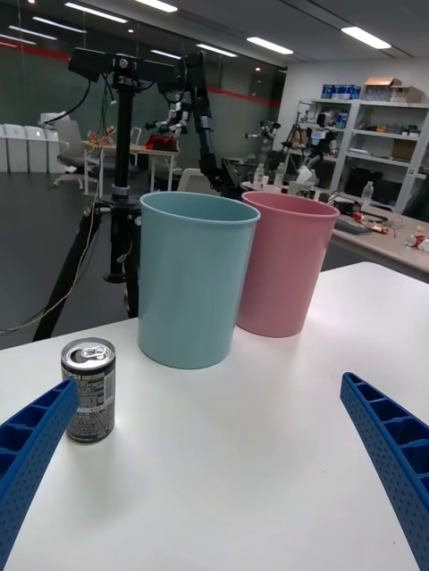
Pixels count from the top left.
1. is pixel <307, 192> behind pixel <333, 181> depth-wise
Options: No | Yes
No
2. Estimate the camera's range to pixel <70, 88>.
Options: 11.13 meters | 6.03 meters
6.03 meters
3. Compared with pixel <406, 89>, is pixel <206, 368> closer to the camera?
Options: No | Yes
Yes
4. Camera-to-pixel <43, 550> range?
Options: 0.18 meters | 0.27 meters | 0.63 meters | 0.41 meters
0.27 meters
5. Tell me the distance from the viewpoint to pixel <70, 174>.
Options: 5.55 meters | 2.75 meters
5.55 meters
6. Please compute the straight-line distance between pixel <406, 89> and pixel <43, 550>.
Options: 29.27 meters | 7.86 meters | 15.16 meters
7.86 meters
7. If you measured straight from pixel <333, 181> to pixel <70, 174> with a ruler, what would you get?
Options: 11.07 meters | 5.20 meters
5.20 meters
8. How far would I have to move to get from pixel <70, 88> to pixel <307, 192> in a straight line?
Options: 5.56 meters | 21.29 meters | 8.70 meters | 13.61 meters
5.56 meters
